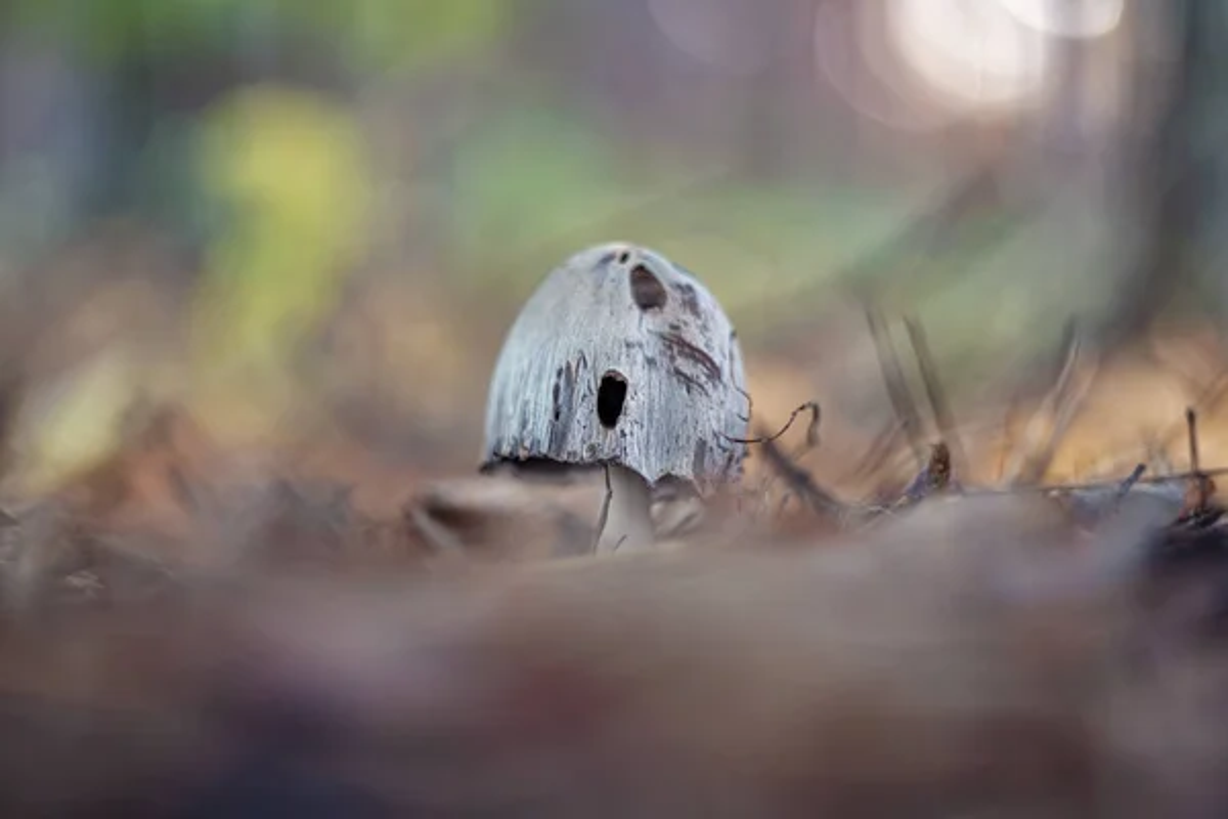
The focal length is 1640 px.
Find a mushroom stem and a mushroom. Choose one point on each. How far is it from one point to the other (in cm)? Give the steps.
Mushroom stem: pixel (625, 510), depth ≈ 28.3 cm
Mushroom: pixel (623, 383), depth ≈ 27.7 cm
Offset in the image plane ≈ 2.2 cm
Depth offset = 28.3 - 27.7 = 0.6 cm
Total distance = √(offset in the image plane² + depth offset²) = √(2.2² + 0.6²) = 2.3 cm
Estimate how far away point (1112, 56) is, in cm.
23.5
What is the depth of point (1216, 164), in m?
0.24
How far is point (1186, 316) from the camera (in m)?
0.24
